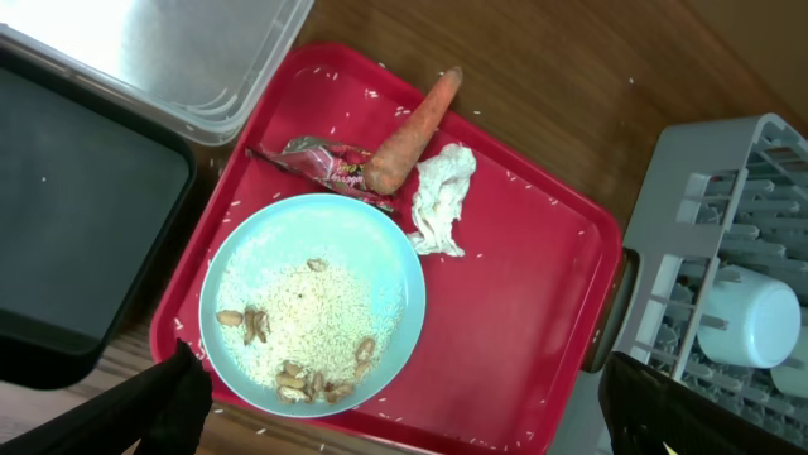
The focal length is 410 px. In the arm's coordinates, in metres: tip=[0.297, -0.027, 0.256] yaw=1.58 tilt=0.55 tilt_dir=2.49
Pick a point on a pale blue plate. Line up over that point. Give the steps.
Pale blue plate: at (307, 223)
Where the gripper would land: (292, 260)
Offset right in the picture ≈ 0.012 m
Offset up in the picture ≈ 0.031 m
Picture right, in the arm's axes = (cos(yaw), sin(yaw)) = (cos(1.58), sin(1.58)) = (-0.009, 1.000)
Picture up, in the arm's axes = (-sin(yaw), cos(yaw)) = (-1.000, -0.009)
Move = offset right * picture right + offset up * picture up = 0.012 * (-0.009, 1.000) + 0.031 * (-1.000, -0.009) = (-0.031, 0.012) m
Goal = tip + move = (0.297, -0.027) + (-0.031, 0.012) = (0.266, -0.015) m
Distance to move = sqrt((-0.031)^2 + 0.012^2) = 0.033 m
Already lined up (within 0.02 m)? 0.033 >= 0.02, so no
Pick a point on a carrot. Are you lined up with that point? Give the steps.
Carrot: at (388, 168)
Where the gripper would land: (292, 260)
Offset right in the picture ≈ 0.074 m
Offset up in the picture ≈ 0.076 m
Picture right, in the arm's axes = (cos(yaw), sin(yaw)) = (cos(1.58), sin(1.58)) = (-0.009, 1.000)
Picture up, in the arm's axes = (-sin(yaw), cos(yaw)) = (-1.000, -0.009)
Move = offset right * picture right + offset up * picture up = 0.074 * (-0.009, 1.000) + 0.076 * (-1.000, -0.009) = (-0.077, 0.073) m
Goal = tip + move = (0.297, -0.027) + (-0.077, 0.073) = (0.220, 0.046) m
Distance to move = sqrt((-0.077)^2 + 0.073^2) = 0.106 m
Lined up (within 0.02 m)? 0.106 >= 0.02, so no
